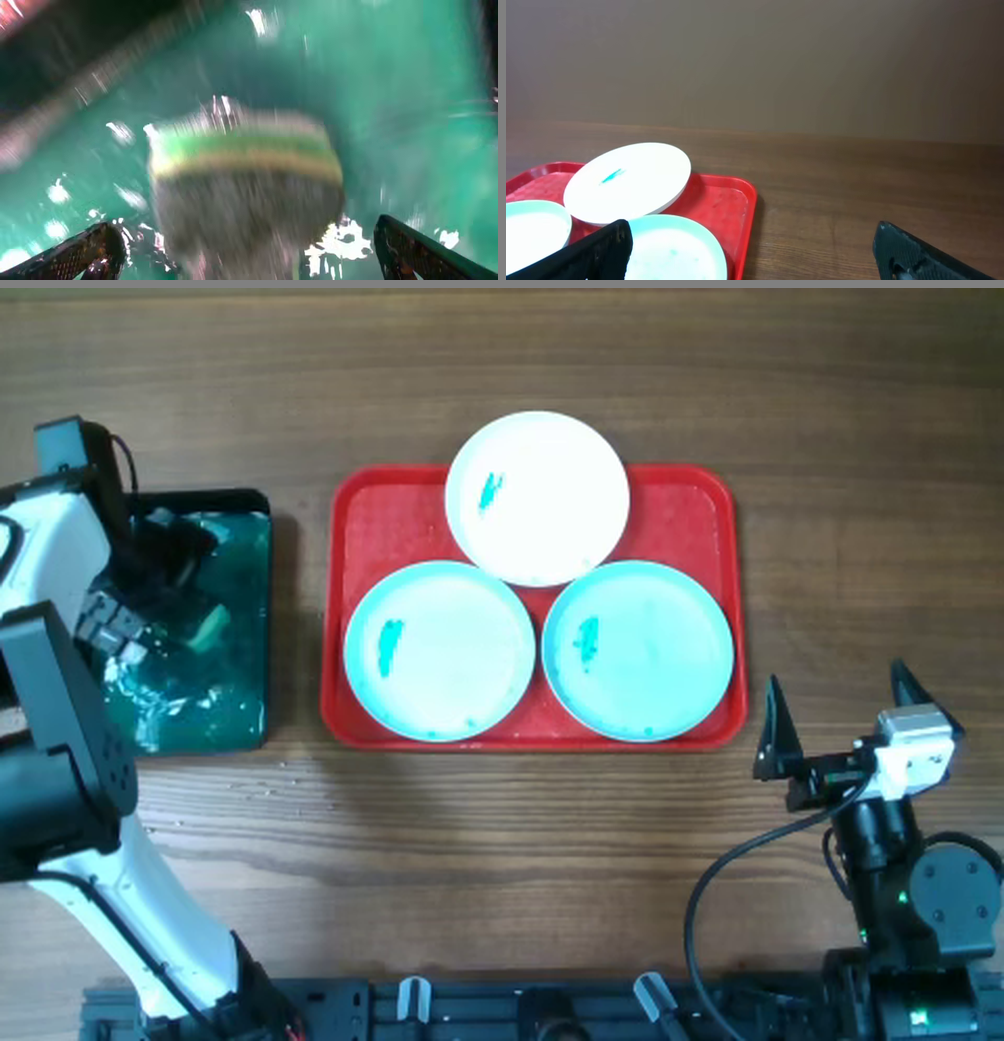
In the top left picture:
Question: Report the distance the loose sponge seen at column 245, row 178 lies ahead of the fingertips along the gripper's heading.
Answer: Approx. 0.007 metres.

Question: How do I reposition the tool tip sideways and up or down so it's aimed at the loose sponge seen at column 245, row 178?
Answer: Correction is 0.000 metres left and 0.018 metres up.

